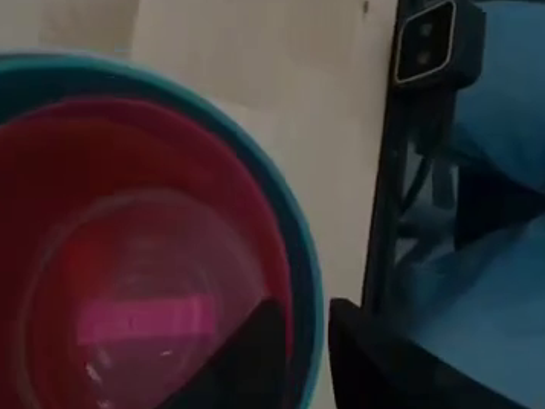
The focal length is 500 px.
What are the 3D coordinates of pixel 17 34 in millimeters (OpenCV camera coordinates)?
(-123, -82, 239)

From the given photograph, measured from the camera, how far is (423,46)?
1.008 ft

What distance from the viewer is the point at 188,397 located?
62mm

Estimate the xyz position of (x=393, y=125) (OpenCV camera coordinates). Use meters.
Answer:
(0.078, -0.051, 0.326)

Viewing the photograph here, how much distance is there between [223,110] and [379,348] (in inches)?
8.67

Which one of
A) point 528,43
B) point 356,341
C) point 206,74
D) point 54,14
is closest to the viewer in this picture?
point 356,341

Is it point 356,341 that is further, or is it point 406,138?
point 406,138

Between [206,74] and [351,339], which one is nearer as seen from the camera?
[351,339]

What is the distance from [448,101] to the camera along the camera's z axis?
31.4 cm

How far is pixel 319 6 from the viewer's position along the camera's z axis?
31.4 cm

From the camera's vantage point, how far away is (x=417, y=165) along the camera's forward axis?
32.8 cm

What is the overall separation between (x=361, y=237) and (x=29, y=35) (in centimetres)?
21.5

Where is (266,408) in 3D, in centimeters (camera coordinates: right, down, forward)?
(-0.1, 2.6, 6.1)

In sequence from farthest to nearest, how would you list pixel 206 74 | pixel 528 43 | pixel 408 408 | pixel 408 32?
pixel 528 43 > pixel 408 32 > pixel 206 74 > pixel 408 408

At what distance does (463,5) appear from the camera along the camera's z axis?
0.970ft

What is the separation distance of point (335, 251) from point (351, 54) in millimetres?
126

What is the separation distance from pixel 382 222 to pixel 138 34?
183 millimetres

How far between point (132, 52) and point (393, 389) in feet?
0.786

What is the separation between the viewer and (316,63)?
31.0 cm

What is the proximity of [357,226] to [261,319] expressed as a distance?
0.231 m

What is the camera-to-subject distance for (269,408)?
0.062 metres

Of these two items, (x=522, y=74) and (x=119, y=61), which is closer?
(x=119, y=61)

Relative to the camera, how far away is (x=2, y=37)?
0.236 m
